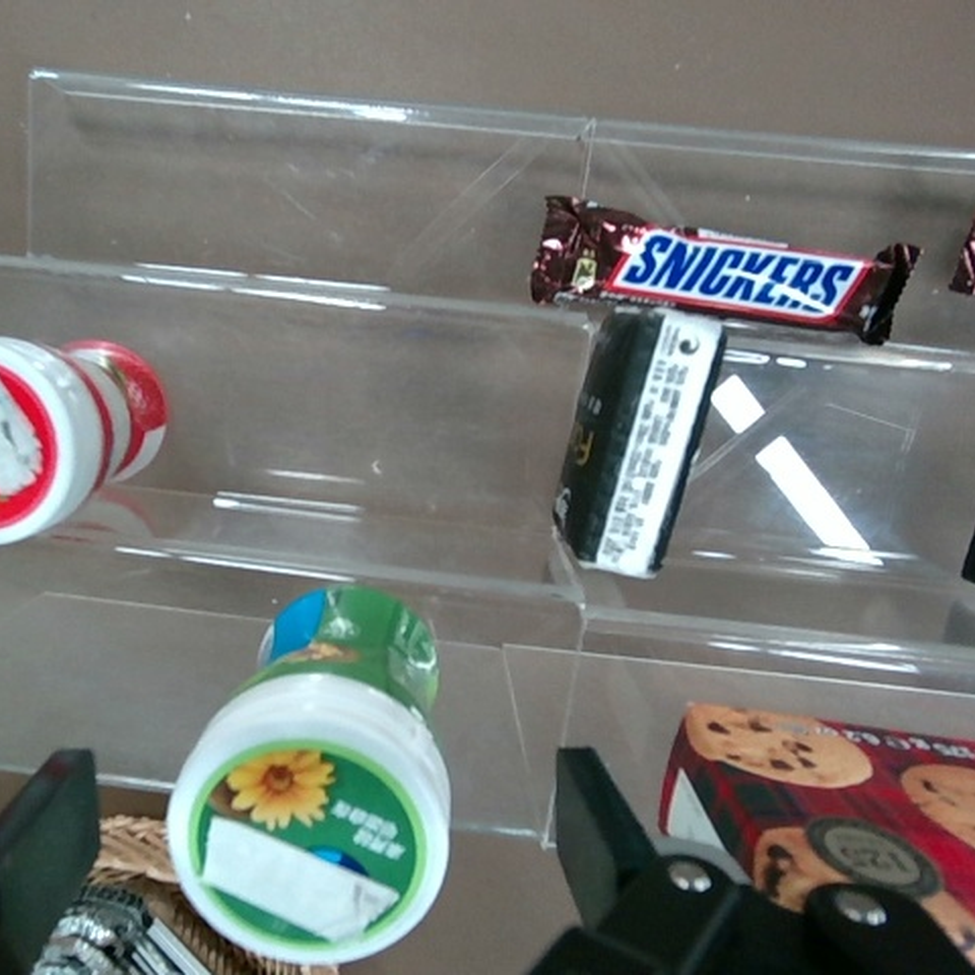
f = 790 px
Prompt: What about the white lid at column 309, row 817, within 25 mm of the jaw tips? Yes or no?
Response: Yes.

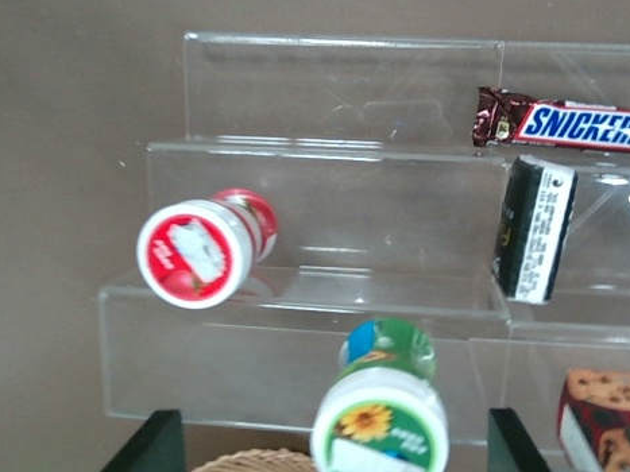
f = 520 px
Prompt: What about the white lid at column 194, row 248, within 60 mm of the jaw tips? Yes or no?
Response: No.

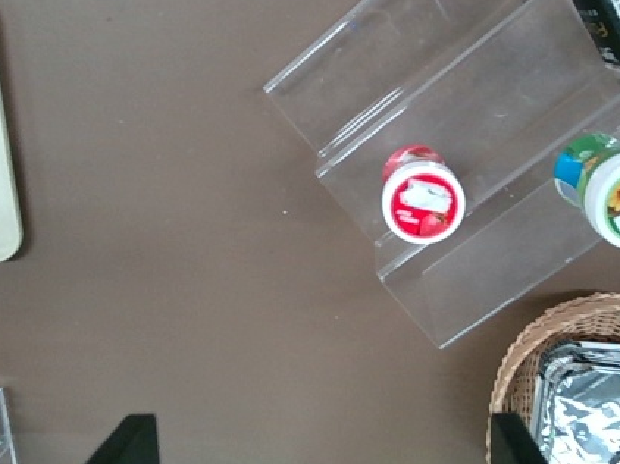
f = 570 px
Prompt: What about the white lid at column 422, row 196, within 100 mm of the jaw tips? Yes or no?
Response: No.

